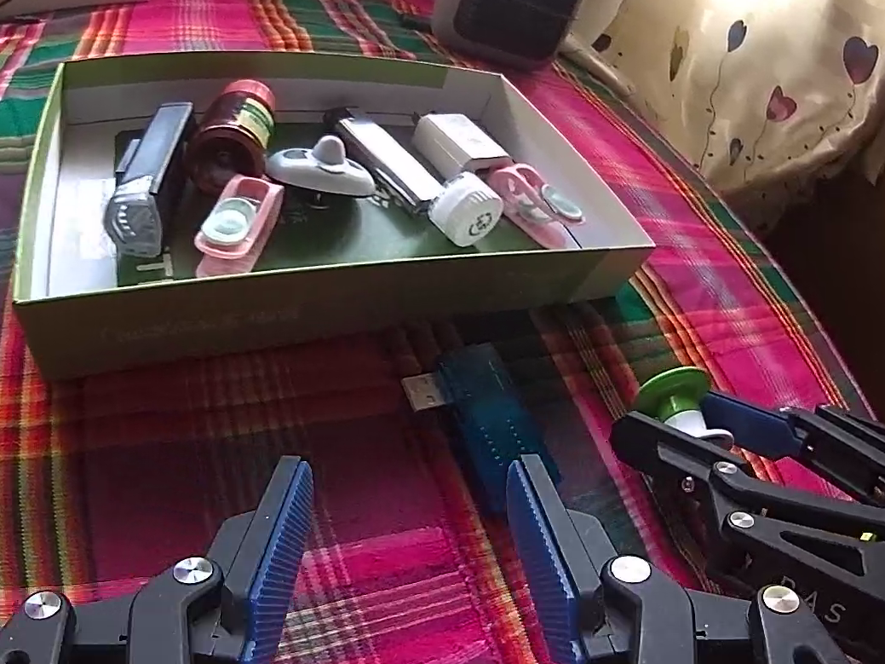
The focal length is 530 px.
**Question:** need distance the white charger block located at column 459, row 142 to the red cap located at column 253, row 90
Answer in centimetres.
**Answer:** Looks like 9.9 centimetres.

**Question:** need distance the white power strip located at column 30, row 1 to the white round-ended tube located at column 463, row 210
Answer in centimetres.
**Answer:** Looks like 37.8 centimetres.

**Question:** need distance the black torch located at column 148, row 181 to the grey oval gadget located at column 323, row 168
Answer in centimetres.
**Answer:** Looks like 6.6 centimetres.

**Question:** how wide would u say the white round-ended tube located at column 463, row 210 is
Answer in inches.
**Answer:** Looks like 1.1 inches.

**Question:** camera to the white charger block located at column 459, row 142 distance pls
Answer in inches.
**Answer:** It's 9.3 inches away.

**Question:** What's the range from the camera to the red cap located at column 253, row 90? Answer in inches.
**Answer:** Its depth is about 7.8 inches.

